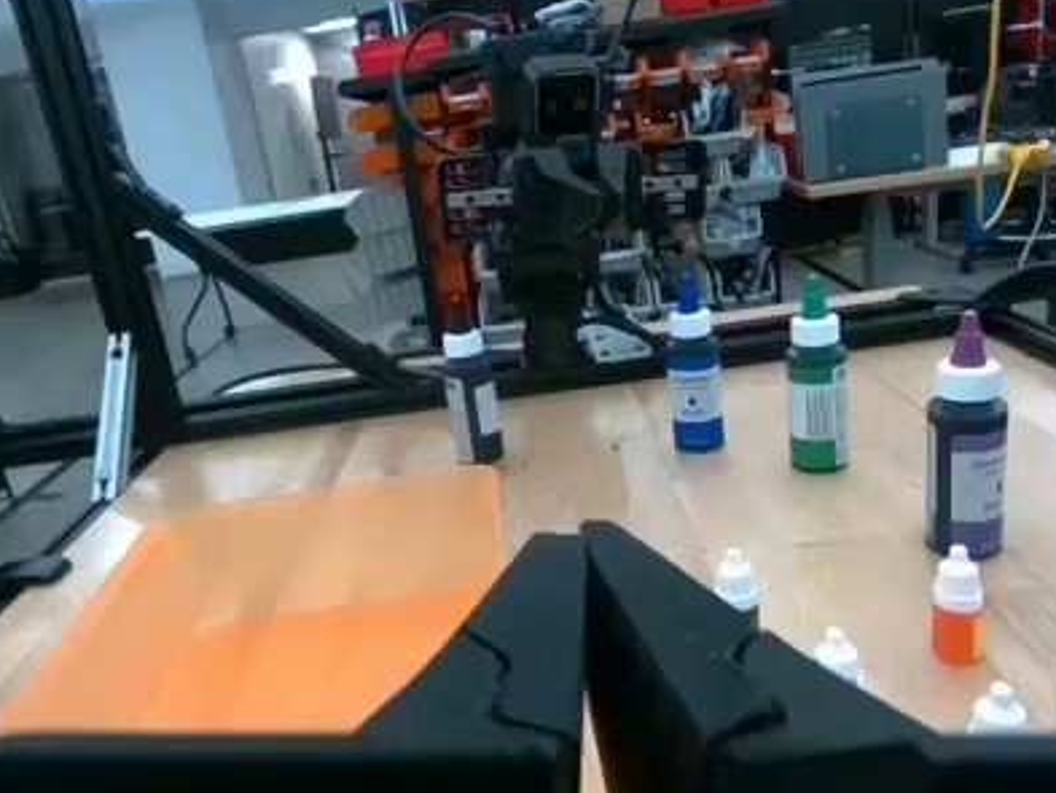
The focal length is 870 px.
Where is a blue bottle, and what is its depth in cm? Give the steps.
Position in the image: (691, 358)
Edges: (689, 278), (698, 449)
Size in pixels = √((698 − 689)² + (449 − 278)²) = 171 px
Real size ≈ 11.4 cm
Depth = focal length × real size / size in pixels = 870 × 11.4 / 171 = 58.0 cm
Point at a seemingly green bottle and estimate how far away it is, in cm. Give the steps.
Position in the image: (818, 345)
Edges: (818, 278), (818, 471)
Size in pixels = 471 − 278 = 193 px
Real size ≈ 11.6 cm
Depth = focal length × real size / size in pixels = 870 × 11.6 / 193 = 52.3 cm
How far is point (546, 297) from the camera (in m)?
0.737
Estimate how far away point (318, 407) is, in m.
0.761
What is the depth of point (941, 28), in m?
3.518
